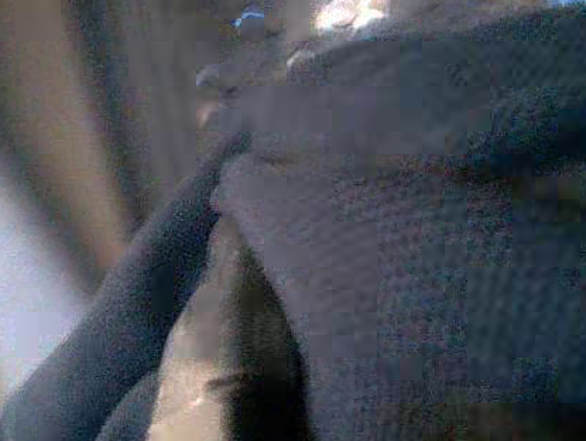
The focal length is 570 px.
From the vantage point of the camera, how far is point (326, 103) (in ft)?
0.227

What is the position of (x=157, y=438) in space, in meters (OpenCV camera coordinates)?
(-0.015, 0.024, 0.061)

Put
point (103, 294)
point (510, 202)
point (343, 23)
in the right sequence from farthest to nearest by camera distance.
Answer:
1. point (343, 23)
2. point (103, 294)
3. point (510, 202)

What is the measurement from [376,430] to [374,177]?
2.5 centimetres

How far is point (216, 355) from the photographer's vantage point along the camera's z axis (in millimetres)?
60

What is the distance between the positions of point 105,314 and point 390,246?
0.198 ft

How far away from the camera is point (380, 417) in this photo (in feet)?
0.181

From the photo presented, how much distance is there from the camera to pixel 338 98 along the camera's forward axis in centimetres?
6.8

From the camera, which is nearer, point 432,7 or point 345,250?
point 345,250

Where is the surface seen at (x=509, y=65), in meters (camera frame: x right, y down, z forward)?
(0.021, -0.015, 0.057)

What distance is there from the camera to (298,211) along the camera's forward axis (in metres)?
0.062

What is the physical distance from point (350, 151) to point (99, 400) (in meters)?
0.062

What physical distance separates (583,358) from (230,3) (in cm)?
35.0

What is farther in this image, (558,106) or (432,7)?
(432,7)

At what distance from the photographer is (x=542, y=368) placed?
0.172 feet

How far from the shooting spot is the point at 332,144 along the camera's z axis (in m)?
0.065

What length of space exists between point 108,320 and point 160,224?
1.8 centimetres

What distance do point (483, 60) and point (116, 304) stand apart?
68 millimetres

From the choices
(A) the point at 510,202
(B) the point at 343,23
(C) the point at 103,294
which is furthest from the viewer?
(B) the point at 343,23

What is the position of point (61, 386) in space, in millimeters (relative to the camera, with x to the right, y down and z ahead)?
(-40, 28, 97)

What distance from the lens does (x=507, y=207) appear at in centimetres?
5.2

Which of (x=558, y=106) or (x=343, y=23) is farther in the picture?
(x=343, y=23)

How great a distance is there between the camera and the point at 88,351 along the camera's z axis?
96 mm
